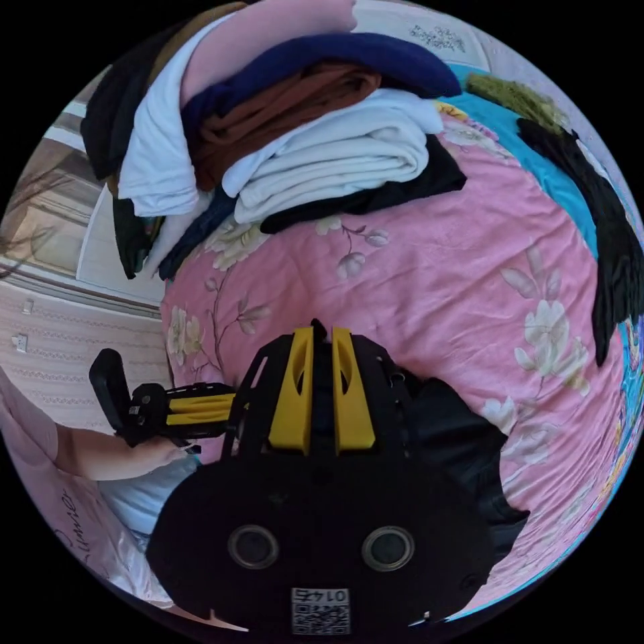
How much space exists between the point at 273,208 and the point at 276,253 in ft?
0.235

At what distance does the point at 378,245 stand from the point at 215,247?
0.336 m

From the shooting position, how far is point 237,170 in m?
0.187

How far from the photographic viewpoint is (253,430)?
0.198 feet

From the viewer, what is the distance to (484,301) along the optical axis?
0.166 metres

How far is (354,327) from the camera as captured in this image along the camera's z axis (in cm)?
22.0

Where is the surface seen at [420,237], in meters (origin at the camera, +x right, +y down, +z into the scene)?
(0.118, -0.113, 0.198)

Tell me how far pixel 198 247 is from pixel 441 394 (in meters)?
0.552

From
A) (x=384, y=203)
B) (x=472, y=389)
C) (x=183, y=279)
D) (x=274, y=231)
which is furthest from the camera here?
(x=183, y=279)

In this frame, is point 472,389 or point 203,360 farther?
point 203,360

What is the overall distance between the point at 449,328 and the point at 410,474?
182mm

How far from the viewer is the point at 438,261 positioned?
189mm

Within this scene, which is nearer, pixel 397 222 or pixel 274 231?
pixel 397 222

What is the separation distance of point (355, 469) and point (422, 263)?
0.218 metres

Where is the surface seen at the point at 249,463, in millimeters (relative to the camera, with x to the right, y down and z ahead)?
(-23, 41, 46)

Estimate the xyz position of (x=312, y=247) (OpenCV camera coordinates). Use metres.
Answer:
(-0.017, -0.117, 0.256)

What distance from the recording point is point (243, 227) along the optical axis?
32.3 cm

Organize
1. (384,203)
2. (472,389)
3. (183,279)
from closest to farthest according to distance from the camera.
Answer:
(472,389), (384,203), (183,279)

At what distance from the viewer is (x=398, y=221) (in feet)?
0.683

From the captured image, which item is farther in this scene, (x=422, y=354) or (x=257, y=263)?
(x=257, y=263)

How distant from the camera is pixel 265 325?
0.267 metres

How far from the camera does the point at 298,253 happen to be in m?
0.266

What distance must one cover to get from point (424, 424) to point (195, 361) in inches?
15.67
